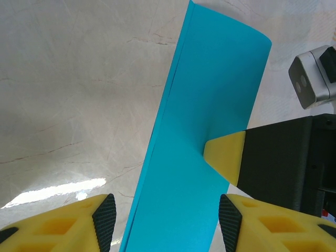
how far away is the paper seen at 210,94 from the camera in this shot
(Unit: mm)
Approx. 164 mm.
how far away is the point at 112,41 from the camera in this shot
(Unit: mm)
Approx. 109 mm.
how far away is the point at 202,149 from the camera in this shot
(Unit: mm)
Approx. 168 mm.
